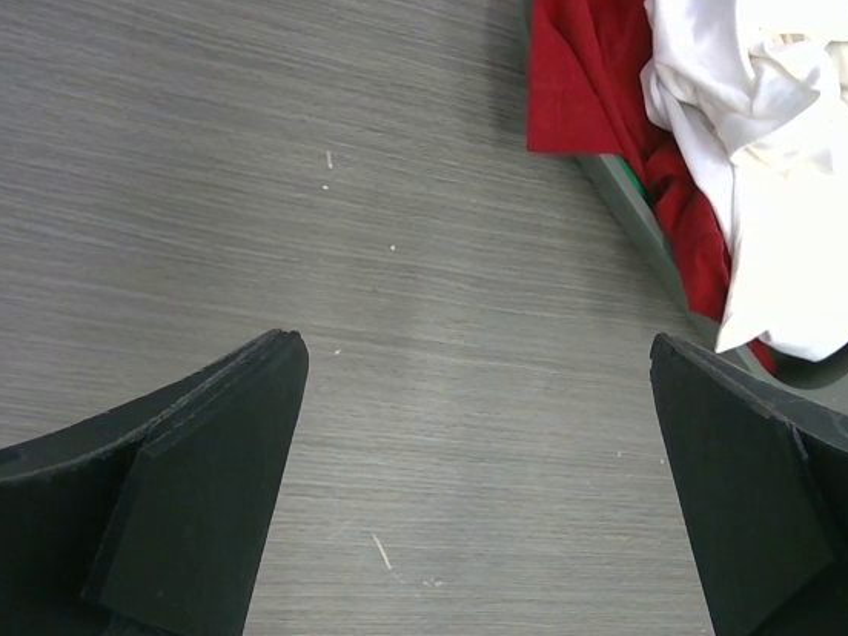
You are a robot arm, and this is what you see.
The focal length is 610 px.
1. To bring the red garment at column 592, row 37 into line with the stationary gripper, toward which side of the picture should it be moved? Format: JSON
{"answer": "left"}
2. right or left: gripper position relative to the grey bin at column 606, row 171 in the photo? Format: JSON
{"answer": "left"}
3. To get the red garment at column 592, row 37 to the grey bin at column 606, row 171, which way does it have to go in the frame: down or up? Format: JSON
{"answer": "down"}
